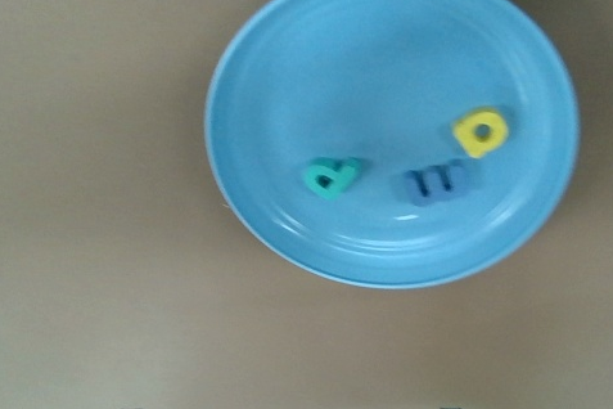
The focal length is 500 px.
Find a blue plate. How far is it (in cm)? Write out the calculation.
Pixel: (296, 46)
Edge pixels: (204, 126), (578, 126)
Size in the image = 578 - 204 = 374 px
Physical size ≈ 19.2 cm
Distance from the camera = focal length × physical size / size in the image = 500 × 19.2 / 374 = 25.7 cm
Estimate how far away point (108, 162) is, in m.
0.327
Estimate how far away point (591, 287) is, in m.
0.342
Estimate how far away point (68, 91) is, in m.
0.297
